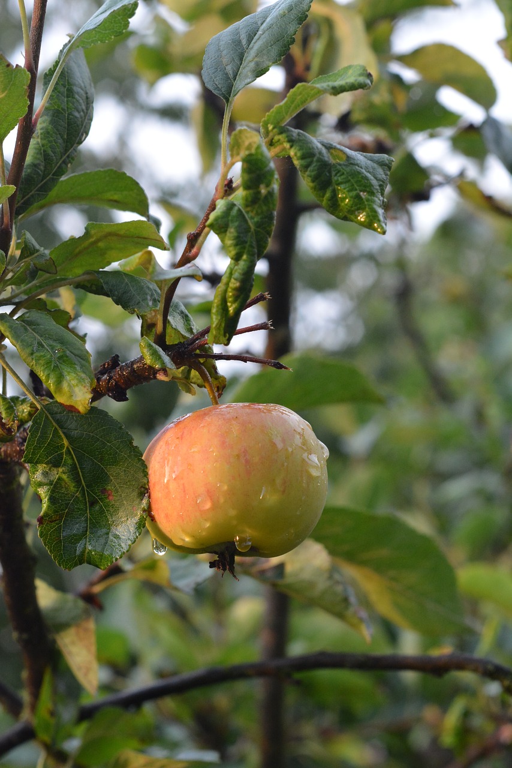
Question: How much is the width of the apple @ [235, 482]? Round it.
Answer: My estimate is 7 cm.

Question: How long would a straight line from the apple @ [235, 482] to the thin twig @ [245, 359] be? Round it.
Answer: approx 5 cm

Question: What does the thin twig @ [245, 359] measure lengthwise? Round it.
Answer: Approximately 4 cm.

